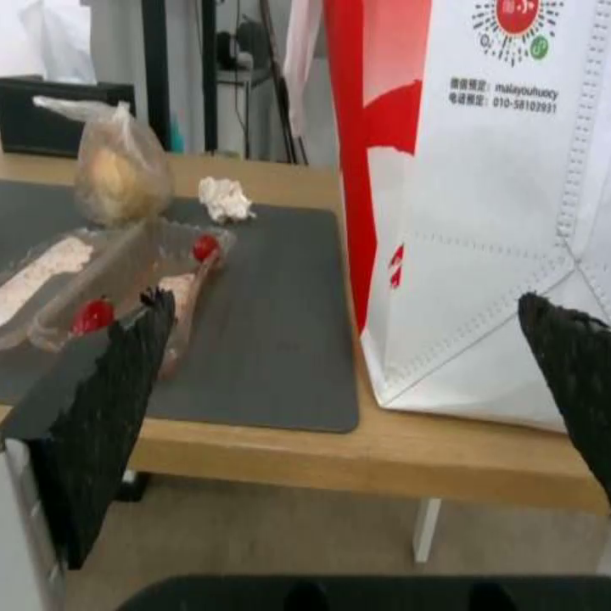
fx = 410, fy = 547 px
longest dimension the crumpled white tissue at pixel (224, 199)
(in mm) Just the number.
68
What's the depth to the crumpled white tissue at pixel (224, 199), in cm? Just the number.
55.6
